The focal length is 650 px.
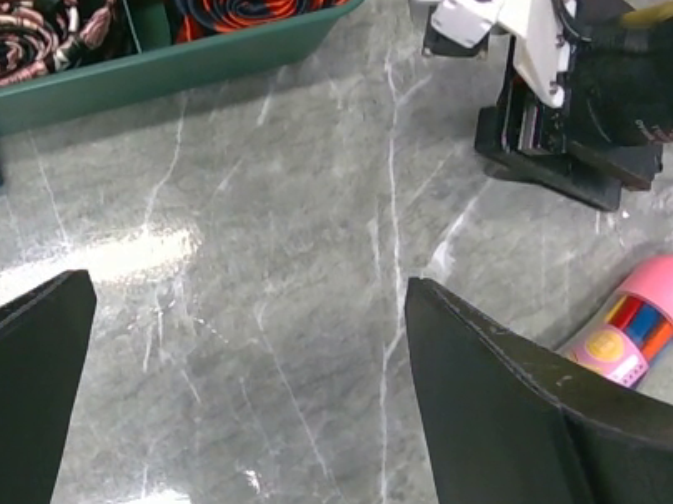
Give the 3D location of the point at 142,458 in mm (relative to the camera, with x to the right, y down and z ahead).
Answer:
(-102, 109, 341)

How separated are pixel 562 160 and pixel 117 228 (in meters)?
0.23

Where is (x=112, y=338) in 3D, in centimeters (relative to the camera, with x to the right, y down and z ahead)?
(-12.0, 4.6, 34.3)

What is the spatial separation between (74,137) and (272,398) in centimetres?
18.1

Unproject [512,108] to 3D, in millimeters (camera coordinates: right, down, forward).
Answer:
(73, -60, 277)

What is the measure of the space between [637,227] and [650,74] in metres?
0.18

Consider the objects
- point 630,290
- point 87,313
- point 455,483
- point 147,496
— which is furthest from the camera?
point 630,290

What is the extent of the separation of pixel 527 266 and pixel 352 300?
0.11m

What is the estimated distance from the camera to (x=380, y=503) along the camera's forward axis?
0.37m

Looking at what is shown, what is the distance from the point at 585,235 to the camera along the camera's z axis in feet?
1.34

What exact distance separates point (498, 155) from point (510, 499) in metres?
0.21

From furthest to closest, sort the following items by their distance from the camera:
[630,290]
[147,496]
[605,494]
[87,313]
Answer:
[630,290] > [147,496] > [87,313] > [605,494]

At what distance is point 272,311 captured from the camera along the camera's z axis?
1.189 ft

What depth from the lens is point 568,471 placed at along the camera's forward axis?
7.2cm

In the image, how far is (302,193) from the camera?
1.219ft

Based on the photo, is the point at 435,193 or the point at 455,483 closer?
the point at 455,483

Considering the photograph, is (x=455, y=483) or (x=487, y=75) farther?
(x=487, y=75)

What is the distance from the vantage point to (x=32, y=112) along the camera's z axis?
12.02 inches

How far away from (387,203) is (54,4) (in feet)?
0.68

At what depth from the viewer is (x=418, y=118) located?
39.1 cm

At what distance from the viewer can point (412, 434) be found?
0.37 m

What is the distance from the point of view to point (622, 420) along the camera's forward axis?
7.5 centimetres
